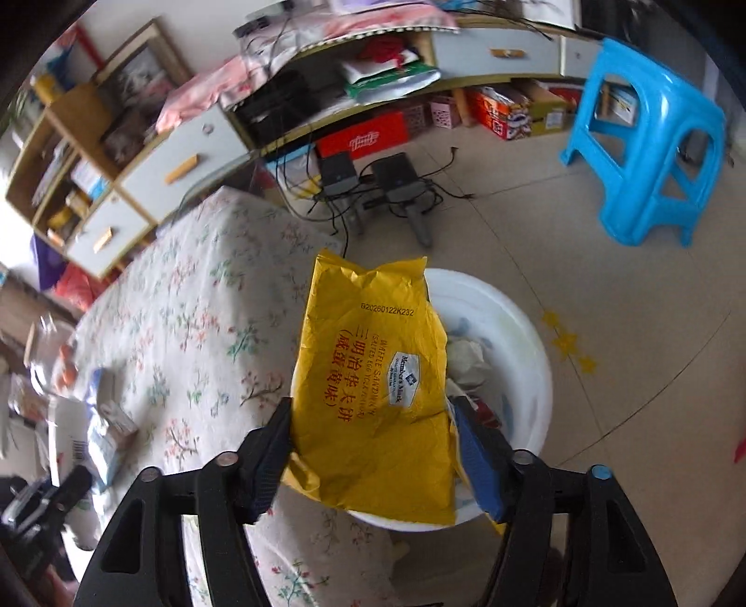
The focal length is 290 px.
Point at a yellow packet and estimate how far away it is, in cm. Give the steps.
Position in the image: (373, 374)
Edges: (293, 378), (445, 392)
Apparent size = sqrt((445 - 293)^2 + (392 - 378)^2) = 153 px
Real size ≈ 6.1 cm
Distance = focal length * real size / apparent size = 290 * 6.1 / 153 = 11.6 cm
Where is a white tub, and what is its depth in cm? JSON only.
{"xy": [527, 374], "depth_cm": 18.2}
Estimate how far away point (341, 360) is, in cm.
11.7
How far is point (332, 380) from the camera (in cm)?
11.2
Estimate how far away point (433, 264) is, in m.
0.59
